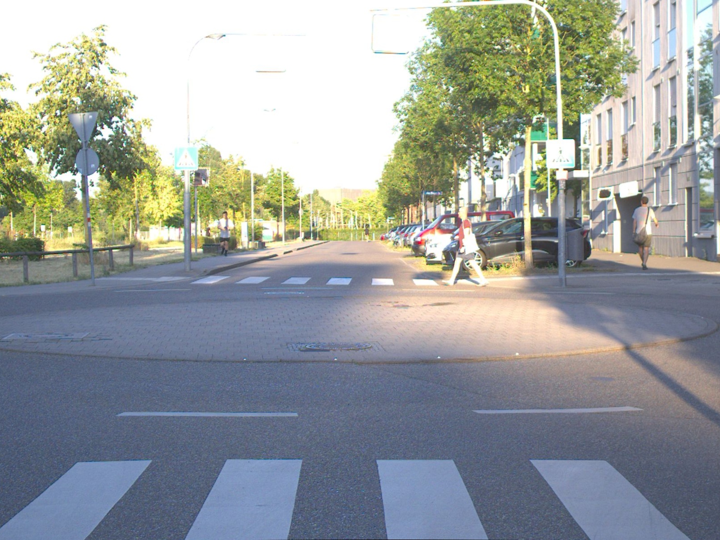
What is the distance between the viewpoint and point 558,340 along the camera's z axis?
19.5m

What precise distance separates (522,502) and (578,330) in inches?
471

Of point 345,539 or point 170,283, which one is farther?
point 170,283

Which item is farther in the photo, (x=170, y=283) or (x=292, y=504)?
(x=170, y=283)

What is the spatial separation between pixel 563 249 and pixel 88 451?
3332 cm

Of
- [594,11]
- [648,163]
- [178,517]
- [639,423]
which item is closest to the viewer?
[178,517]

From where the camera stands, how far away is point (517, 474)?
9834 mm

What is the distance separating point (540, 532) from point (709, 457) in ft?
9.91

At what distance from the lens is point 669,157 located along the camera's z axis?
5355 cm

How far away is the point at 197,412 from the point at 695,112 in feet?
124

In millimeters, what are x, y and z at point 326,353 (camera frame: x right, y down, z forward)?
(-376, 953, 17650)

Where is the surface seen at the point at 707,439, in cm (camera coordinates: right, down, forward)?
(263, 127, 1164)

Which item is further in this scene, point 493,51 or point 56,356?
point 493,51

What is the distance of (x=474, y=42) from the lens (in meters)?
37.8

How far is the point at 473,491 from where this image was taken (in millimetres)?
9222

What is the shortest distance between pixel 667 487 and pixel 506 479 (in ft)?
3.28

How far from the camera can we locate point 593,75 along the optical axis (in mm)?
38282

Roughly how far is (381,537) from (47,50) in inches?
1433

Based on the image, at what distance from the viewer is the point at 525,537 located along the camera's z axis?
797 centimetres

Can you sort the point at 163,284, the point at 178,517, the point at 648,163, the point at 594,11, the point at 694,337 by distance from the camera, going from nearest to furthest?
1. the point at 178,517
2. the point at 694,337
3. the point at 163,284
4. the point at 594,11
5. the point at 648,163

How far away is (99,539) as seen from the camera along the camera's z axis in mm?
7805

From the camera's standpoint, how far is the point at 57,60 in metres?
42.5

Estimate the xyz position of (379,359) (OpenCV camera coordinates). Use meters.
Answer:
(0.21, 0.99, 17.20)
